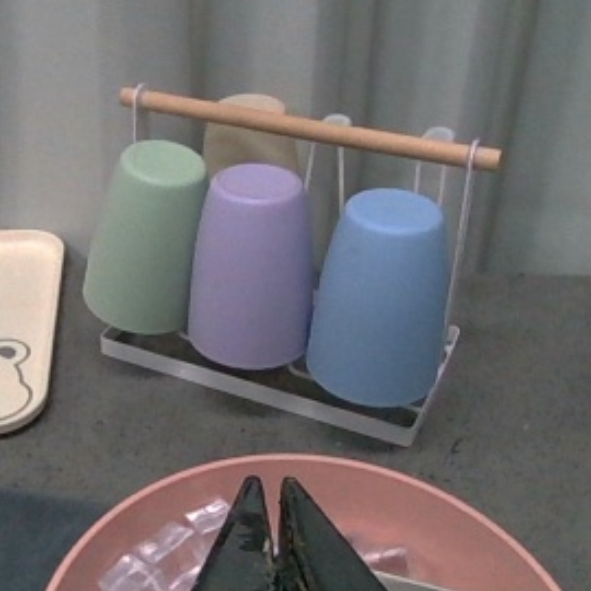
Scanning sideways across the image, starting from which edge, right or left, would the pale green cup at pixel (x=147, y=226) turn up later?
Right
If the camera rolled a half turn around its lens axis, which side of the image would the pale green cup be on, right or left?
Right
